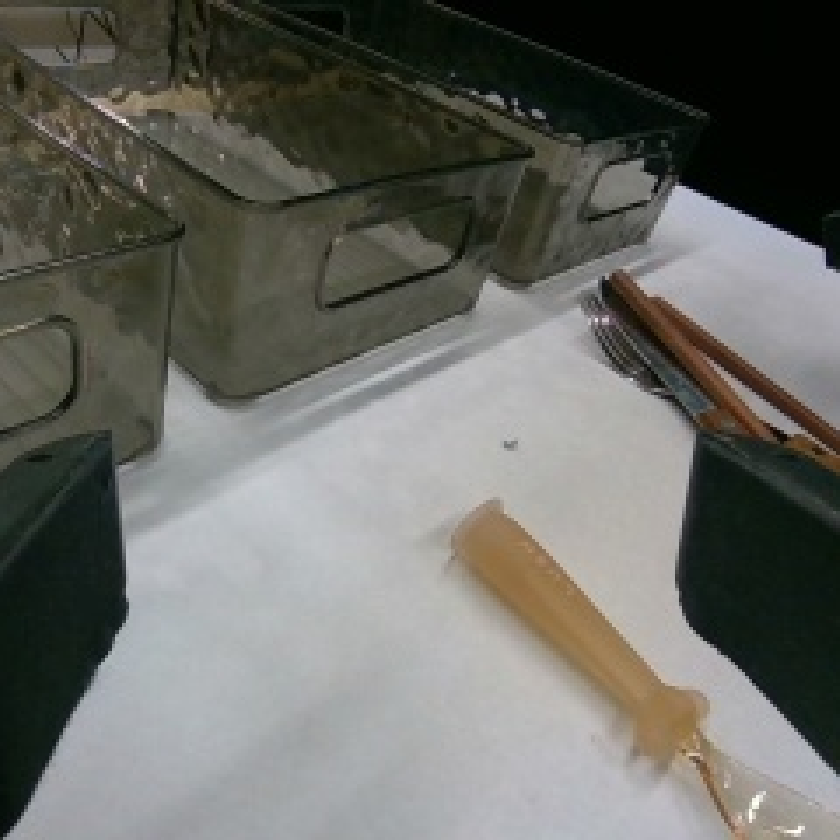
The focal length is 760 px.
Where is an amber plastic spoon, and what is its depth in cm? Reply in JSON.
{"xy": [530, 596], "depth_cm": 21.1}
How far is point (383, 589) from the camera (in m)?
0.218
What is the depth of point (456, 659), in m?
0.204
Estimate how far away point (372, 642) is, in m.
0.203
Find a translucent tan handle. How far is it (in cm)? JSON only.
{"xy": [495, 547], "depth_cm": 22.0}
